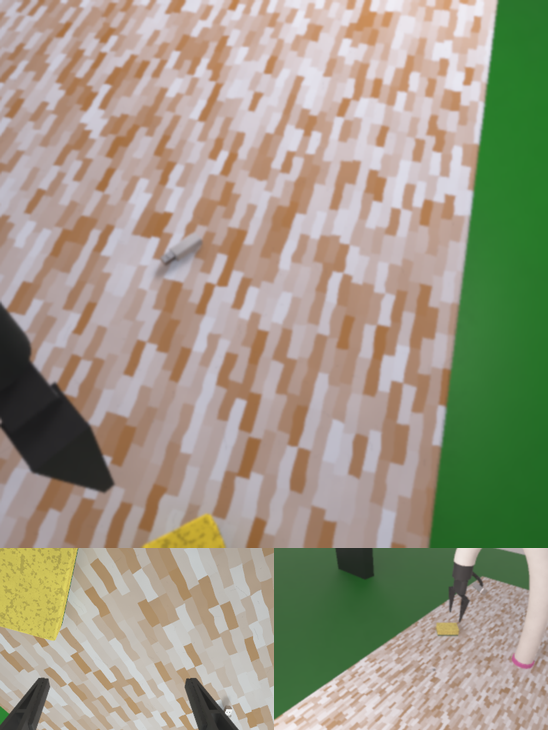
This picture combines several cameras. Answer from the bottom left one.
which way to nudge the arm for the sponge, left or right
left
What's the approach distance from the fingertips to the sponge?
about 0.108 meters
